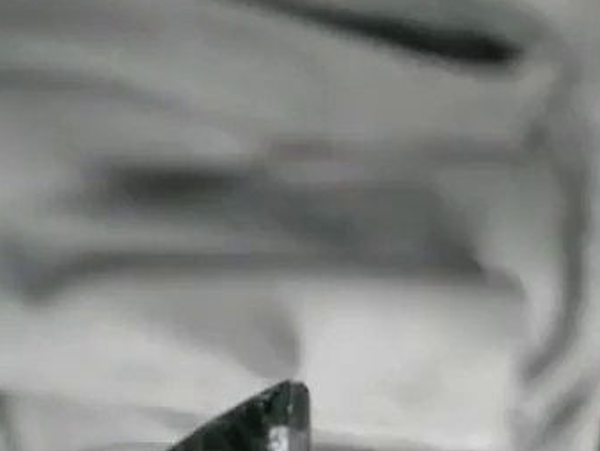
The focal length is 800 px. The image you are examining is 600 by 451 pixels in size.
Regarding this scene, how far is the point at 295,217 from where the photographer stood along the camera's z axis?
14.8 centimetres

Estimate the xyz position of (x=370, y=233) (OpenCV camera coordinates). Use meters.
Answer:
(0.013, 0.001, 0.146)

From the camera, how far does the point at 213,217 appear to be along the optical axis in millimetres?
149

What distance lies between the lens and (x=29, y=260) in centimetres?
15.2

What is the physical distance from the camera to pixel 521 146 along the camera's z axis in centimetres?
14.2

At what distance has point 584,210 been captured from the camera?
14.3cm

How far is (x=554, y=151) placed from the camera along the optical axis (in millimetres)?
142

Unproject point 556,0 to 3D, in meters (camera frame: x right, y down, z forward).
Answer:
(0.044, -0.038, 0.140)

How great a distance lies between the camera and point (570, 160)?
0.465ft

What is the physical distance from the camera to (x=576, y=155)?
14.2 cm

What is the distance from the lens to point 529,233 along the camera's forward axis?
143 millimetres

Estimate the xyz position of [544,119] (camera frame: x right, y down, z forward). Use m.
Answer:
(0.042, -0.018, 0.141)
